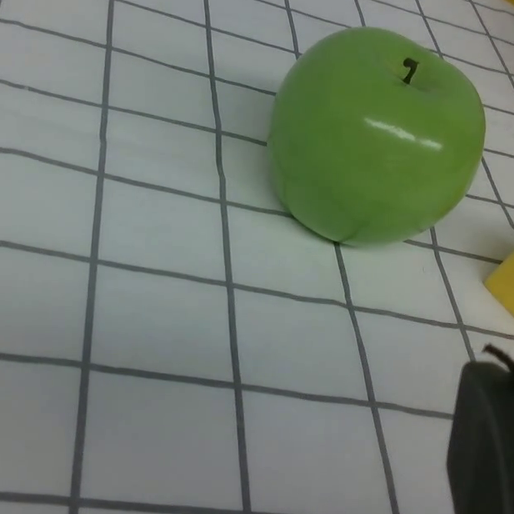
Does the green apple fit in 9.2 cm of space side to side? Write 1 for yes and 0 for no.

1

